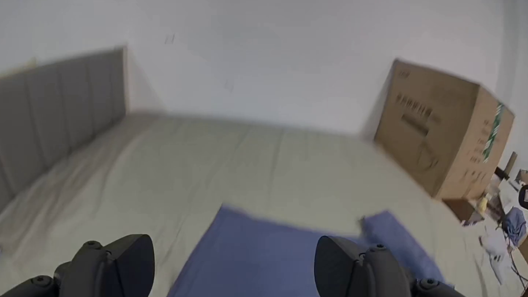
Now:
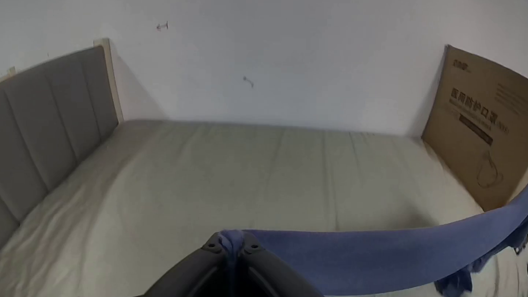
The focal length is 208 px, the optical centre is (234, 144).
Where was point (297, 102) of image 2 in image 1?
[265, 104]
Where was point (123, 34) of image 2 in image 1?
[139, 43]
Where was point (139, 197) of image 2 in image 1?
[146, 152]
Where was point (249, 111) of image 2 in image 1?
[228, 109]
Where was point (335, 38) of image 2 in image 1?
[296, 57]
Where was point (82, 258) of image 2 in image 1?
[103, 181]
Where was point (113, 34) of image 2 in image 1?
[130, 41]
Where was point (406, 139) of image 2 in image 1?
[357, 138]
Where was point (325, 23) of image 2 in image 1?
[289, 45]
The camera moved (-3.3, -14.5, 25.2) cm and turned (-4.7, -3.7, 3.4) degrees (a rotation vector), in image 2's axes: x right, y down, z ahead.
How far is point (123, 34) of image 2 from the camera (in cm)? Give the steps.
In image 1: (139, 43)
Lens distortion: too large to triangulate
Depth by eye ≈ 69.8 cm
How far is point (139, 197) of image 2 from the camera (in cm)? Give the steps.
In image 1: (146, 152)
Lens distortion: too large to triangulate
Depth by eye ≈ 47.0 cm
